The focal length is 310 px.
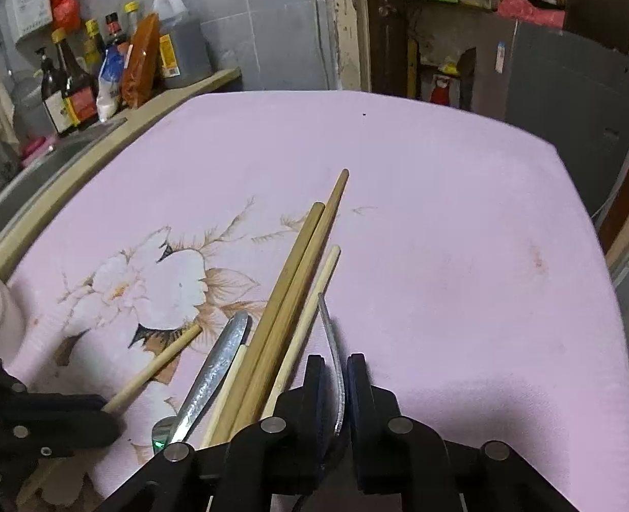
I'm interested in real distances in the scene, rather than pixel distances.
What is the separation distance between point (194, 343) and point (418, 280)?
0.360ft

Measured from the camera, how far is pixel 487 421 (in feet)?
0.303

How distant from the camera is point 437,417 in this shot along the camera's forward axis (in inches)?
3.86

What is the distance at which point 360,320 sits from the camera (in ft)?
0.434

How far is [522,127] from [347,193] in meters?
0.858

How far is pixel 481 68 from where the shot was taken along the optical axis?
2.906 feet

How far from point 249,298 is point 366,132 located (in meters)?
0.169

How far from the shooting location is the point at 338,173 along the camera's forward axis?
207 millimetres

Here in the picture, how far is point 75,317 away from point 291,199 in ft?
0.525

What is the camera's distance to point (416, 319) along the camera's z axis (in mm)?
128

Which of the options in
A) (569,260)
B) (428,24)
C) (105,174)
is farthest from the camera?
(428,24)

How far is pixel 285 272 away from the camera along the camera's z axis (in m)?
0.153

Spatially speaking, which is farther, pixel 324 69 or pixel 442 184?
pixel 324 69

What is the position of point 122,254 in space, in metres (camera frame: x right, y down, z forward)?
(-0.131, -0.004, 0.186)

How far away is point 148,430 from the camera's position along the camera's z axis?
0.351ft

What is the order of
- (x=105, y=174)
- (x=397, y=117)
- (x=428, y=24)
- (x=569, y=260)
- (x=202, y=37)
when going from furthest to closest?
(x=428, y=24)
(x=202, y=37)
(x=105, y=174)
(x=397, y=117)
(x=569, y=260)

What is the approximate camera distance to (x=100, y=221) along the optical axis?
22.4 cm

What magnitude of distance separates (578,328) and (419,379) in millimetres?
88

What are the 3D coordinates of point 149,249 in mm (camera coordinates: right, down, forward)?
(-106, -6, 182)

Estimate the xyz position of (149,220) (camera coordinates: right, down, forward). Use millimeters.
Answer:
(-120, -28, 205)

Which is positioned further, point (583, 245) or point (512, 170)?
point (512, 170)

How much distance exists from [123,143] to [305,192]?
0.336 m

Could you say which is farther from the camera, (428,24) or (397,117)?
(428,24)
